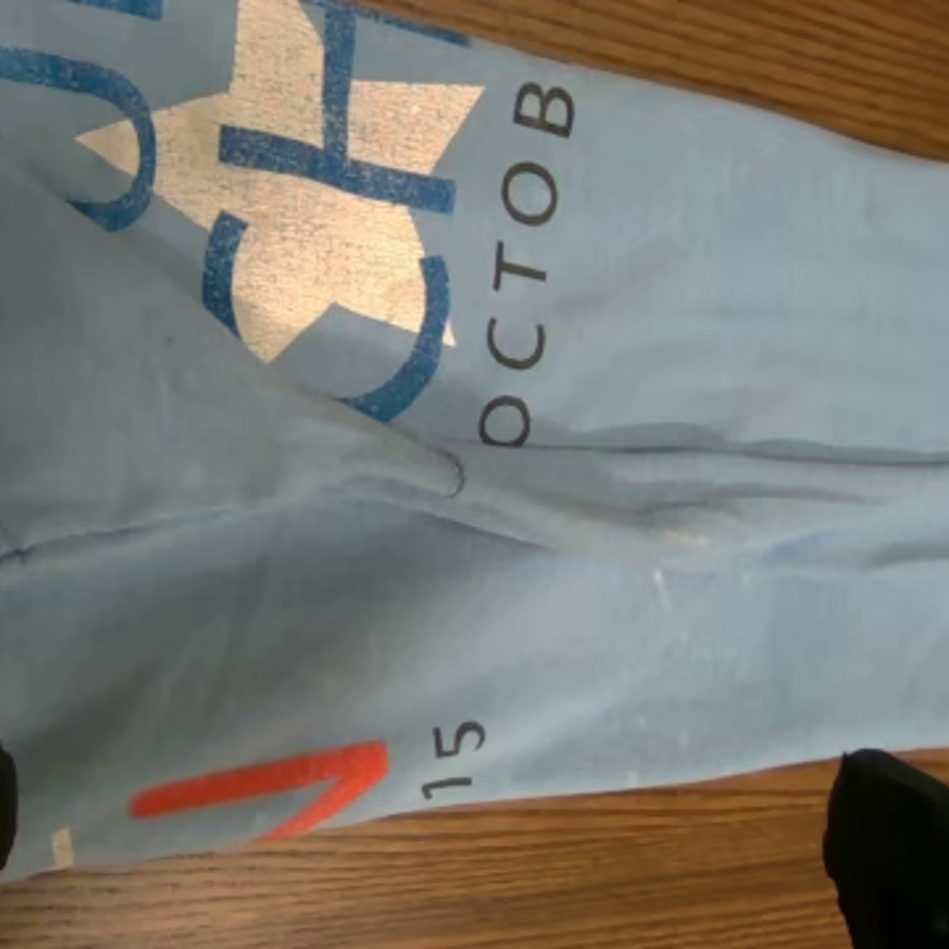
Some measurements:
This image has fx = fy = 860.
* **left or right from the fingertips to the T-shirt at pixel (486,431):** right
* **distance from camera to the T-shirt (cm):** 21
